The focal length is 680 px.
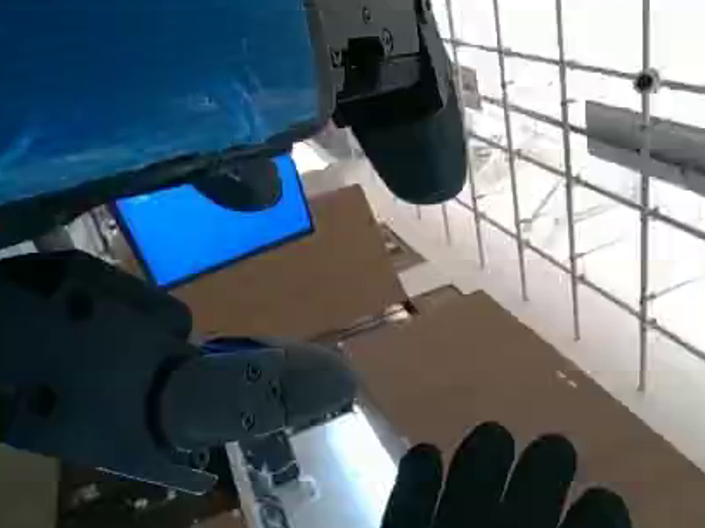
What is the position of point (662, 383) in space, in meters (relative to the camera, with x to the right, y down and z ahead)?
(1.465, 0.567, 3.197)

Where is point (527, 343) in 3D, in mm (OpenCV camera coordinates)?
(831, 382, 3229)

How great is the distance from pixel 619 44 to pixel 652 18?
0.749 ft

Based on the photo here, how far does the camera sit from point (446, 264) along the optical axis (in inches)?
187.51

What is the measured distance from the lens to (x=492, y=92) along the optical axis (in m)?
4.232

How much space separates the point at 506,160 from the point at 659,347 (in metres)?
1.490

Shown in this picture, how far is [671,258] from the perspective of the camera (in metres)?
3.231

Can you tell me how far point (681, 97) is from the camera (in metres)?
2.886

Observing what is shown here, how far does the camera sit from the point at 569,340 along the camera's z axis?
3.733 metres

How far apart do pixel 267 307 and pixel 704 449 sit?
242.4 centimetres

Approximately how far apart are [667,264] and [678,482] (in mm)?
1248

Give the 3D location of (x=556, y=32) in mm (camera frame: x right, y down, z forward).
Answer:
(1002, -1133, 3446)

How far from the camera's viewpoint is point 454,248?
16.194ft

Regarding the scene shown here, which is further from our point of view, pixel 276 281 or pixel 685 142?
pixel 276 281

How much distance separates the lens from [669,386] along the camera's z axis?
10.402 ft

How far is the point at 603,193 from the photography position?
3.466 m

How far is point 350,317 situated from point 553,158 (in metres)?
1.509

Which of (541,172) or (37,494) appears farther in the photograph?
(541,172)

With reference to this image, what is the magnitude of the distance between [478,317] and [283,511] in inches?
54.38

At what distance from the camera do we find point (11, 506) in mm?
2500
